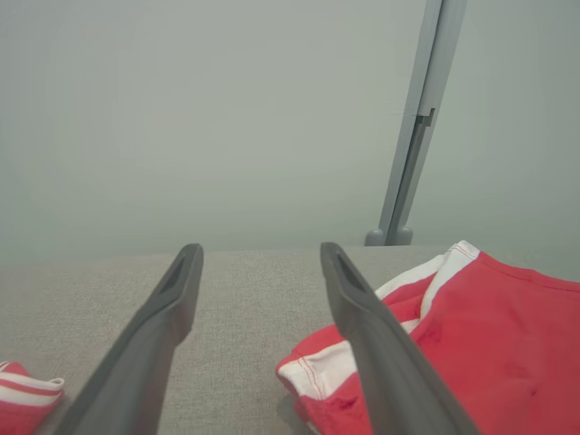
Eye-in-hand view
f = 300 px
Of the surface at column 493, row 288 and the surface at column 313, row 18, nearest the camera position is the surface at column 493, row 288.
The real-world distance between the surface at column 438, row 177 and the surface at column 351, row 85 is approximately 28.7 cm.
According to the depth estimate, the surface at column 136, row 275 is 30.9 cm from the camera.
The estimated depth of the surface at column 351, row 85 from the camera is 55.1 cm.
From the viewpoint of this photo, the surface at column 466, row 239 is 75.7 cm away.
